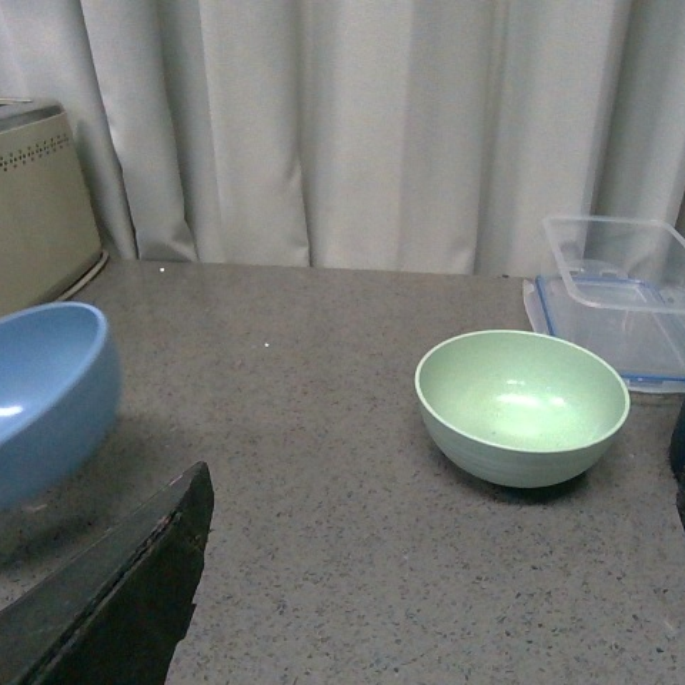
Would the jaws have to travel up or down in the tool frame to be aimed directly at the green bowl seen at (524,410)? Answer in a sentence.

In gripper coordinates, the vertical direction toward the green bowl seen at (524,410) is down.

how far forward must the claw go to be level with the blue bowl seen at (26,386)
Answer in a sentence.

The blue bowl seen at (26,386) lies ahead of the gripper tips, along the gripper axis, by 8.7in.

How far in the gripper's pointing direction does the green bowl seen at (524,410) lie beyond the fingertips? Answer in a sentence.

To be level with the green bowl seen at (524,410), the gripper must still advance 10.5in.

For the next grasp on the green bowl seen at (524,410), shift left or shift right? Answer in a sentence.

Relative to the end effector, the green bowl seen at (524,410) falls on the right.

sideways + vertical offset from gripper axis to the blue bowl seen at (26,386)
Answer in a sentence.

The alignment correction needed for the blue bowl seen at (26,386) in the gripper frame is 9.3in to the left and 5.1in down.

